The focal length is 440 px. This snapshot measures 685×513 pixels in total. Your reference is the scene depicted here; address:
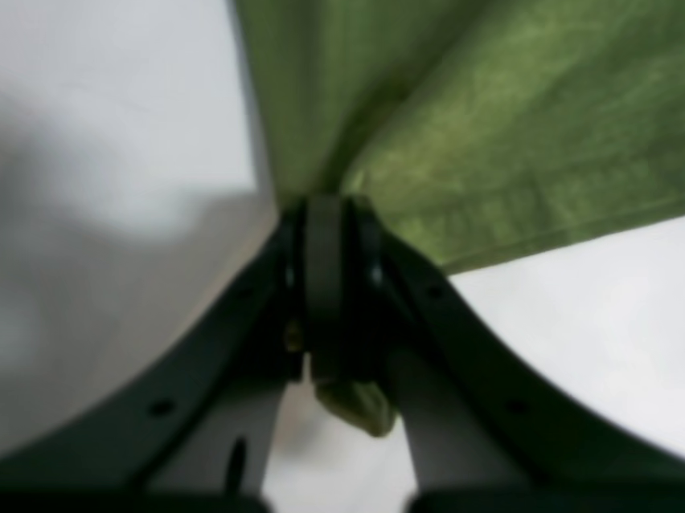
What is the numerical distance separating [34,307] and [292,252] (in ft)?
0.380

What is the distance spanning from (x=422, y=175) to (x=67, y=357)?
0.139 metres

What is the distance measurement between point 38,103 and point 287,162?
9.3cm

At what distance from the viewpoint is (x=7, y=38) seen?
5.97 inches

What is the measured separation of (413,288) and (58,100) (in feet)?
0.479

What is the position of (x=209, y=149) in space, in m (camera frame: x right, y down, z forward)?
(-0.047, -0.037, 0.154)

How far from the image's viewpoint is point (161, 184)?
0.506ft

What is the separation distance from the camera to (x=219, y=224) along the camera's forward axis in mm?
154

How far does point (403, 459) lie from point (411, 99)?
0.124m

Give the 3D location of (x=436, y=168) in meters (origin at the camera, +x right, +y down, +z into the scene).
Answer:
(0.029, -0.027, 0.136)

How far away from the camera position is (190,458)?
56 millimetres

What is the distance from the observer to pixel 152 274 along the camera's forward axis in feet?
0.509

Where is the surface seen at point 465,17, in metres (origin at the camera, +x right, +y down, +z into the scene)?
(0.038, -0.075, 0.137)

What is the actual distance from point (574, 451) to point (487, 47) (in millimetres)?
118

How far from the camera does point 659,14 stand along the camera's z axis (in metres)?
0.139

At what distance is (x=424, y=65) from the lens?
0.137 meters

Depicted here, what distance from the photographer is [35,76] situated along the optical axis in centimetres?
15.2

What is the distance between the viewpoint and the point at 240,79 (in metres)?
0.152
